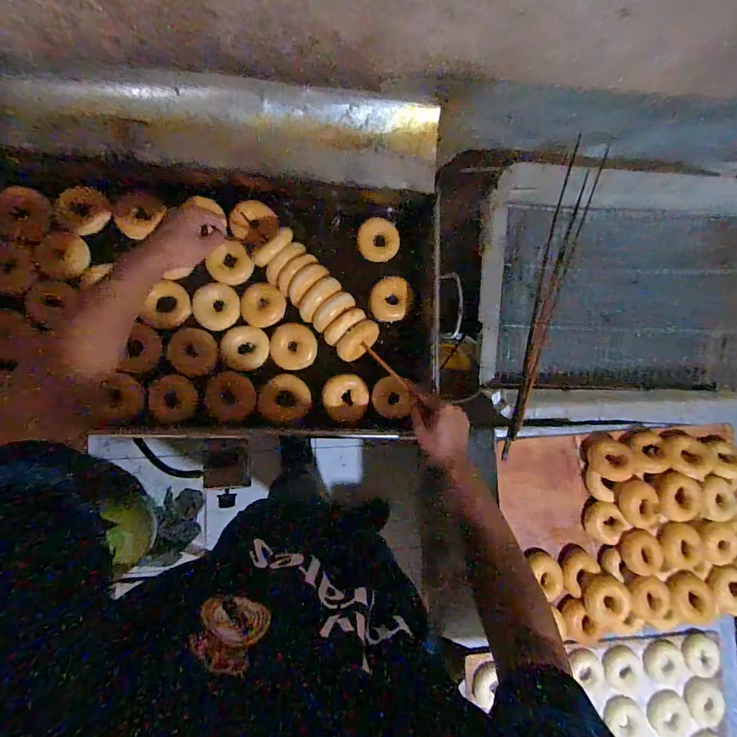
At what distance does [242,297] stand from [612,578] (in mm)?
959

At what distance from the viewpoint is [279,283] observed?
0.761 metres

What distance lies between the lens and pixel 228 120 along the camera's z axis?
0.718 meters

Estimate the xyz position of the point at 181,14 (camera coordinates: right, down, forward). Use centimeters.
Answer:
(-27.8, -52.6, 60.4)

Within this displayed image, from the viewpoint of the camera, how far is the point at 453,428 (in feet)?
2.108

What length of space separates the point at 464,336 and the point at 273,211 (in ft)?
1.495

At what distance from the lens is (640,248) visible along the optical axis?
861 mm

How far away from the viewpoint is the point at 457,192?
788mm

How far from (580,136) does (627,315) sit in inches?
15.24

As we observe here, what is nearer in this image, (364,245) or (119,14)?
(119,14)

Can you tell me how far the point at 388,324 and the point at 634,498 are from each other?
65.1cm

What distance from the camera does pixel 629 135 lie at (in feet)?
2.432

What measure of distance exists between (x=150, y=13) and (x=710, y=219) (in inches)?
40.69

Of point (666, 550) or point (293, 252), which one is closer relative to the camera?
point (293, 252)

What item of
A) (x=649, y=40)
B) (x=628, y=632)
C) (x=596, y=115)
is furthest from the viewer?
(x=628, y=632)

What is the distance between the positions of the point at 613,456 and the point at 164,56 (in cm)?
112.1

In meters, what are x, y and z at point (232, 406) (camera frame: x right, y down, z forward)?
(-0.262, 0.074, 0.782)

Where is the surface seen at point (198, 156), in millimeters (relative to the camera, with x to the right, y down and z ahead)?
(-311, -388, 745)

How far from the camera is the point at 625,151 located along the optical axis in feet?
2.491

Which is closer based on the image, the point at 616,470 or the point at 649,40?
the point at 649,40

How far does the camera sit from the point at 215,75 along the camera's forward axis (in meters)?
0.669

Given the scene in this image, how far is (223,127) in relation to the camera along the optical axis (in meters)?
0.723

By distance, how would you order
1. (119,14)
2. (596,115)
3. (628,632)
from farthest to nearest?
(628,632)
(596,115)
(119,14)
